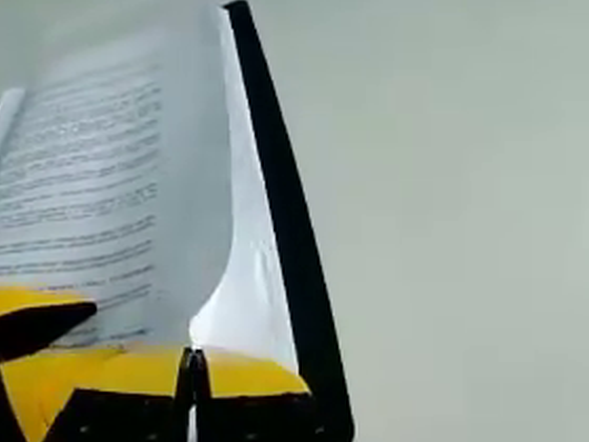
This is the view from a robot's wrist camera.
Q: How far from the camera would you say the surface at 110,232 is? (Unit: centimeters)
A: Around 19.5 centimeters.
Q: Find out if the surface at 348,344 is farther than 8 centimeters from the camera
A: Yes.
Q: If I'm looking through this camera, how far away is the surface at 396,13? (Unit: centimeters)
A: Somewhere near 26.3 centimeters.
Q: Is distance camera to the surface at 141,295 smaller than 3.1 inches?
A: No.
